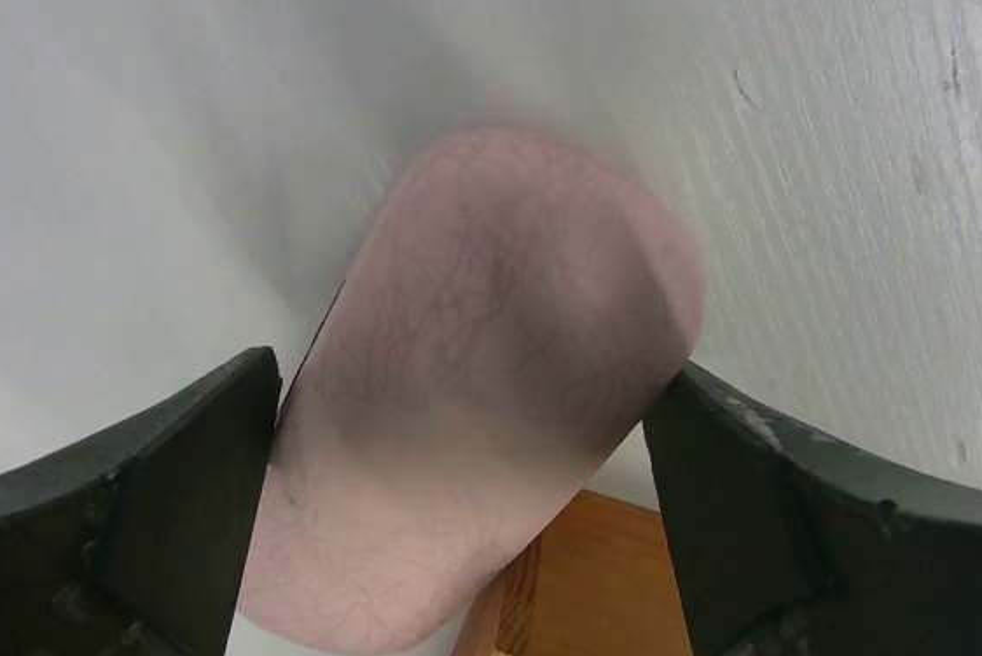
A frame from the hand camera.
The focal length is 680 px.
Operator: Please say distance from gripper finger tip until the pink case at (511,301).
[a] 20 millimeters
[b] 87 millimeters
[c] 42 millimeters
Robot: [c] 42 millimeters
